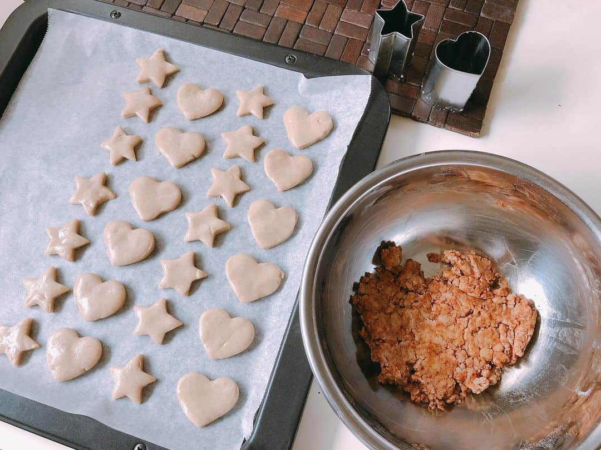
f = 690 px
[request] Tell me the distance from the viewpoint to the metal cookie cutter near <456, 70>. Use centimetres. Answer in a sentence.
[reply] Its depth is about 43.1cm.
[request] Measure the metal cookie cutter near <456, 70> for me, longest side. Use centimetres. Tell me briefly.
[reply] 5.5cm or so.
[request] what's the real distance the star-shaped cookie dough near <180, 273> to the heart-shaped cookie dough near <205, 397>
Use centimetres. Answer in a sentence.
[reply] The distance is about 7.8cm.
